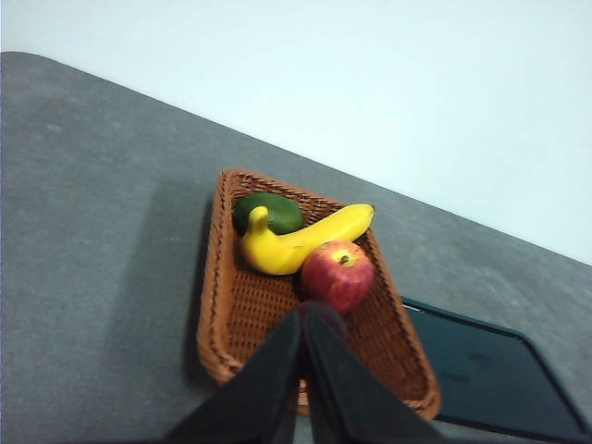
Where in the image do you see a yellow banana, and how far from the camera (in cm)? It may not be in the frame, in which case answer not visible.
305,242, 43.9 cm
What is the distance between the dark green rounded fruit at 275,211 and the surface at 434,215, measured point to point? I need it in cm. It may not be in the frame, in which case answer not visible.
47.7 cm.
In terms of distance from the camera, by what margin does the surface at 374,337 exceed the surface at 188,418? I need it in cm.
32.6 cm.
